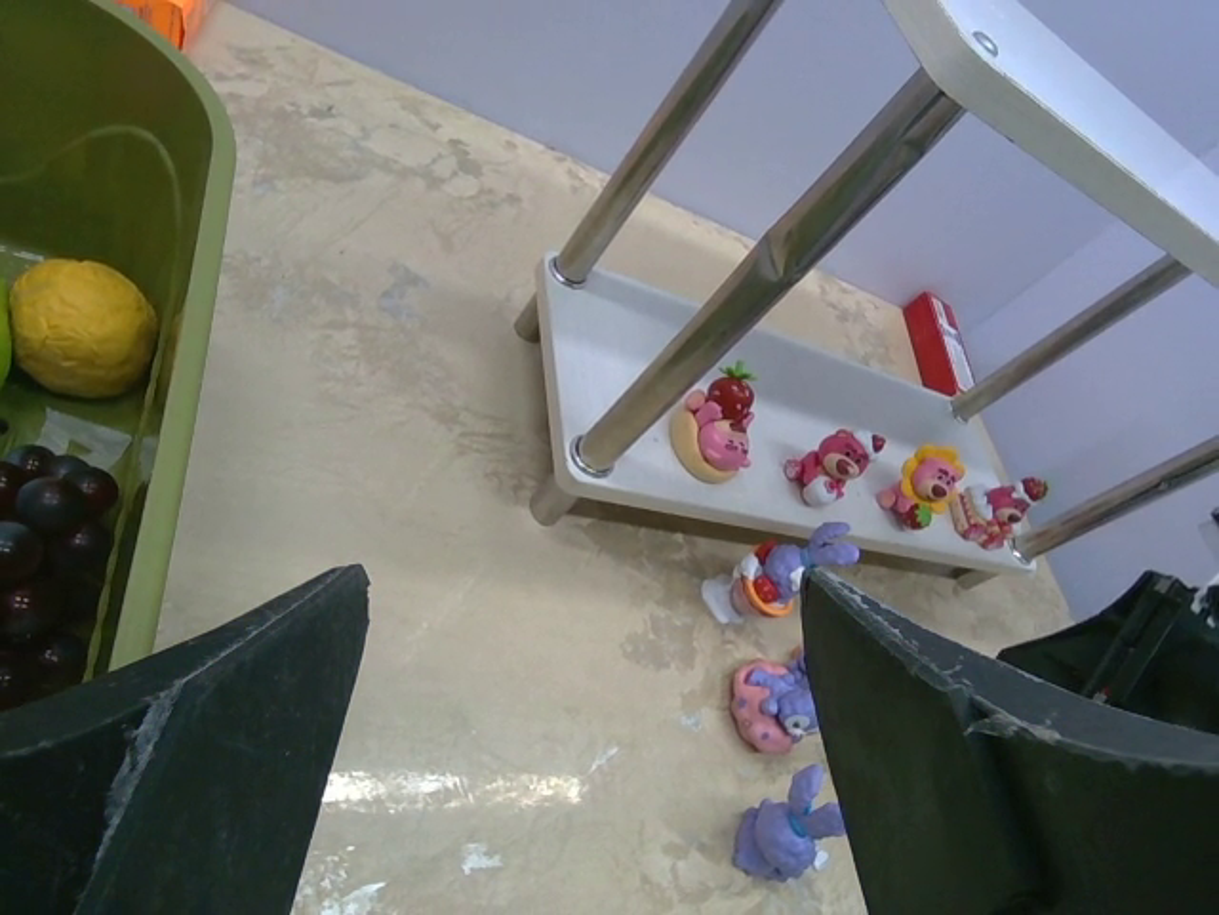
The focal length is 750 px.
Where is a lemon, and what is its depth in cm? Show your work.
Pixel: (82, 319)
Edges: (83, 262), (83, 397)
Apparent size = 397 - 262 = 135 px
Real size ≈ 6.1 cm
Distance = focal length · real size / apparent size = 750 · 6.1 / 135 = 33.9 cm
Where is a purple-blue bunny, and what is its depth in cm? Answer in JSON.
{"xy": [776, 833], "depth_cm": 41.0}
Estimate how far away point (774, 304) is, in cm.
34.7
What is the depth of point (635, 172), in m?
0.470
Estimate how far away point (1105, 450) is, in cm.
87.3
